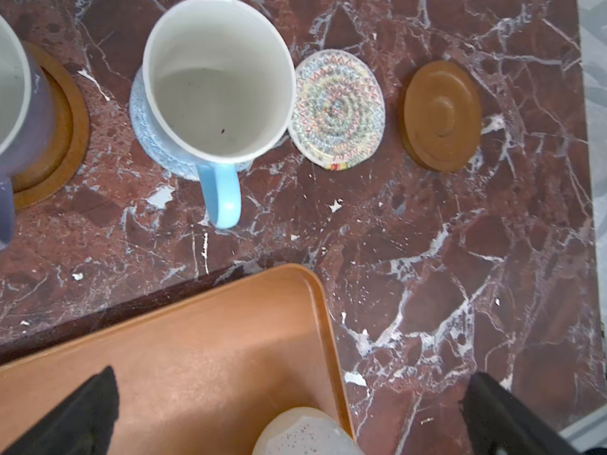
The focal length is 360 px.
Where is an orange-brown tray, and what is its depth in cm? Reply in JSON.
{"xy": [229, 358], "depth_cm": 29.9}
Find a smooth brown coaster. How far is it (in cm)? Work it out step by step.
Location: (442, 113)
Endpoints: (441, 61), (441, 170)
Apparent size = 170 − 61 = 109 px
Actual size ≈ 10.8 cm
Distance from the camera = focal length × actual size ÷ apparent size = 360 × 10.8 ÷ 109 = 35.7 cm
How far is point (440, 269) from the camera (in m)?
0.39
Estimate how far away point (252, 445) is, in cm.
30.5
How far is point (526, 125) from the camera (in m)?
0.45
